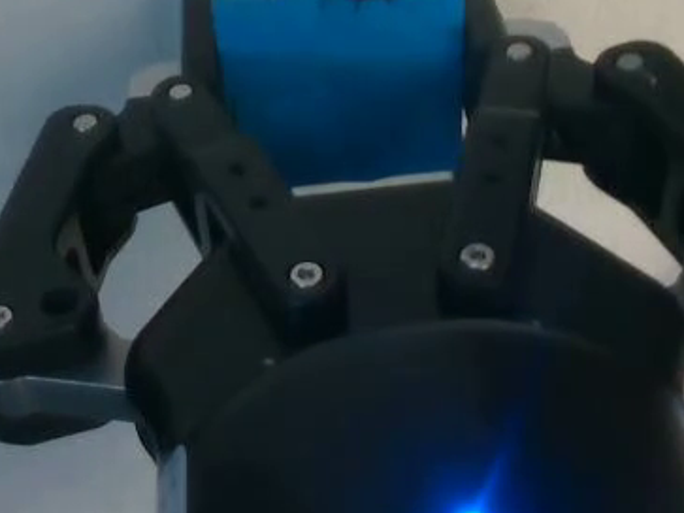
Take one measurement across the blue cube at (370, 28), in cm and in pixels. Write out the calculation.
Real span ≈ 4.8 cm
Opposite edges: (217, 48), (464, 17)
Span in the image = √((464 − 217)² + (48 − 17)²) = 249 px
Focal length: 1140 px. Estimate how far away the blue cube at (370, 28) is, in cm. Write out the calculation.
Depth = focal length × real span / span in the image = 1140 × 4.8 / 249 = 22.0 cm
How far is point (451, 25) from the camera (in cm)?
22.4
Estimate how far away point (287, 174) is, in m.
0.244
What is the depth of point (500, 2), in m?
0.280
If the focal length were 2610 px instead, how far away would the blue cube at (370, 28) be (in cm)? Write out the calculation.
Depth = focal length × real span / span in the image = 2610 × 4.8 / 249 = 50.3 cm
